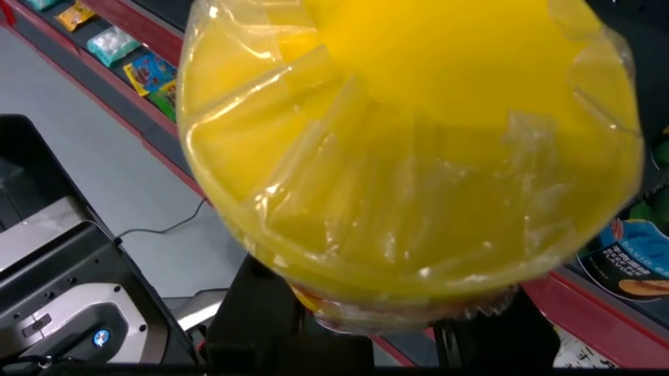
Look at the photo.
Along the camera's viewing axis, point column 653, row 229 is 190 mm out.
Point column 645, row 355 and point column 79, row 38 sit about 1358 mm from each other.
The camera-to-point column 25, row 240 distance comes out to 404 mm.
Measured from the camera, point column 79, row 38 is 1010 mm away.
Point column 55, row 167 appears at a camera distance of 469 mm.
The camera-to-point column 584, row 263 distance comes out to 231 mm.
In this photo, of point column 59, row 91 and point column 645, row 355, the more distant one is point column 59, row 91.
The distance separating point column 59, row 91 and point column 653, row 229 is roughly 2063 mm.
